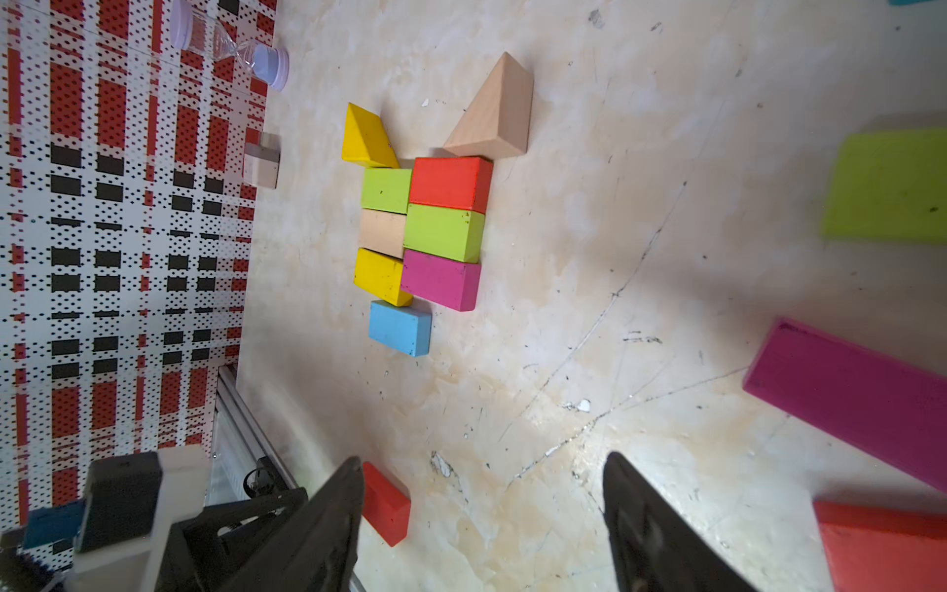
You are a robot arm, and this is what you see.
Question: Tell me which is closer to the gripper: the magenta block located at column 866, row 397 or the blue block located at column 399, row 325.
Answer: magenta block

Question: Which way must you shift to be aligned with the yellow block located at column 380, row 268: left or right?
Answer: left

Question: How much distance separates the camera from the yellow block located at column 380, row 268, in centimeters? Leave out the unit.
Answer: 25.9

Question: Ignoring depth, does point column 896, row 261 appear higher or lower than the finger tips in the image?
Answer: higher

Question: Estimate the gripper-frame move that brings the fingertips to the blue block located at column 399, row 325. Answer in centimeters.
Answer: 5.8 to the left; 4.3 down; 14.6 forward

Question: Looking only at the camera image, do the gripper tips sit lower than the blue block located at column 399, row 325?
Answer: yes

